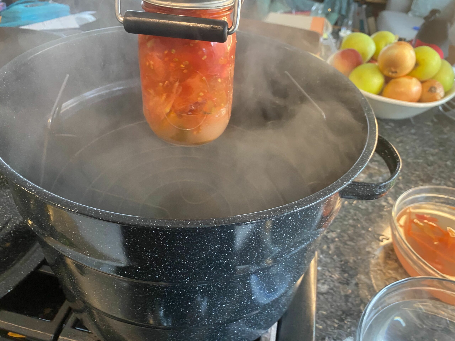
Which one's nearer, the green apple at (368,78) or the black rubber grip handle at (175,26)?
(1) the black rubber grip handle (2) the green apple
(1)
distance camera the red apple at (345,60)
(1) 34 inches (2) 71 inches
(1)
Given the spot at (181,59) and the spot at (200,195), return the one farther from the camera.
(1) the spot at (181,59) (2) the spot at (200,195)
(2)
